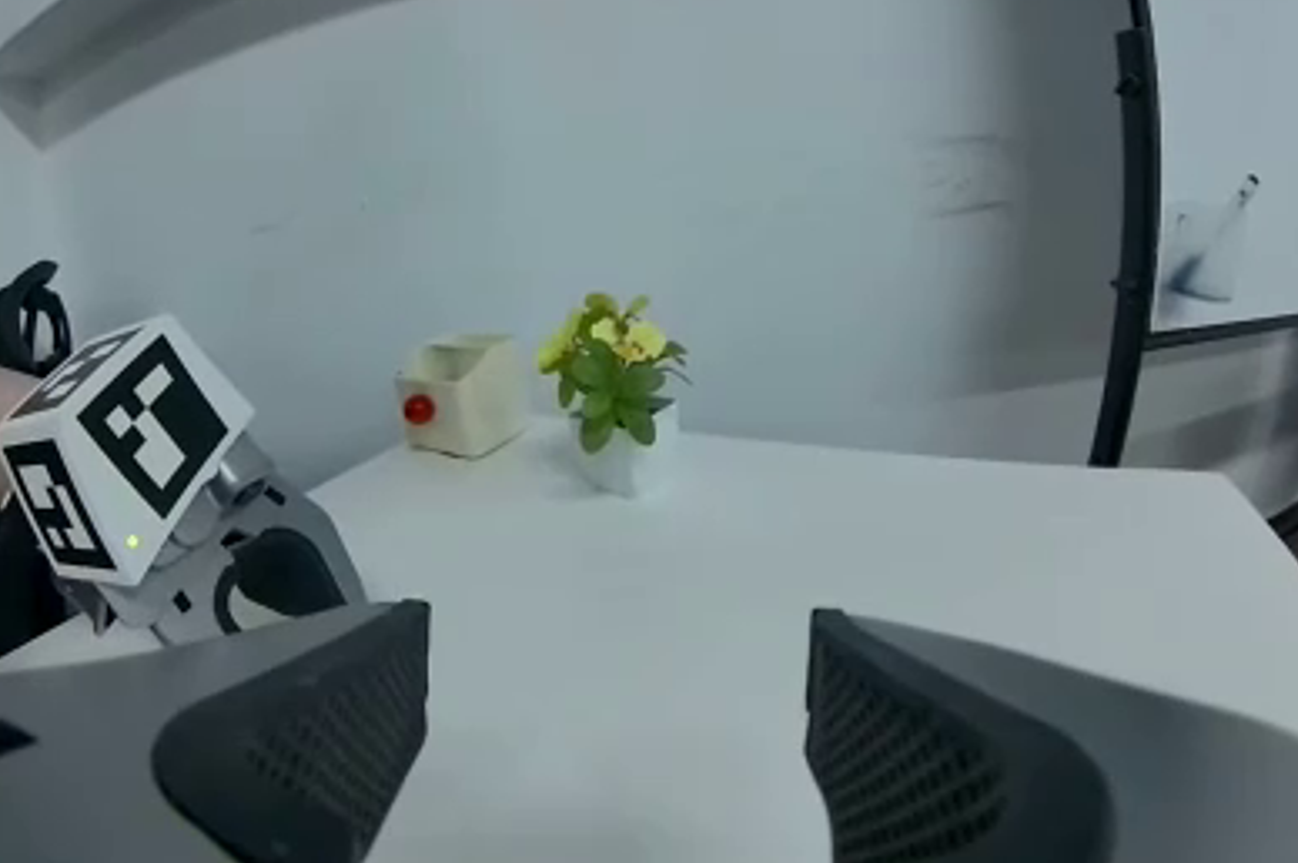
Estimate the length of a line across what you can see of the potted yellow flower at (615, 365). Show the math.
True span ≈ 14.5 cm
Opposite edges: (586, 299), (661, 467)
Apparent span = sqrt((661 - 586)^2 + (467 - 299)^2) = 184 px
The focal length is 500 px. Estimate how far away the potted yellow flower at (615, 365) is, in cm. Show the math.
Distance = focal length * true span / apparent span = 500 * 14.5 / 184 = 39.4 cm
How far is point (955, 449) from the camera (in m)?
0.773
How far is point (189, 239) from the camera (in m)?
0.664
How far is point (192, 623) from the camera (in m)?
0.160
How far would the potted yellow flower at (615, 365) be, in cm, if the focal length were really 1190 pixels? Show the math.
Distance = focal length * true span / apparent span = 1190 * 14.5 / 184 = 93.8 cm
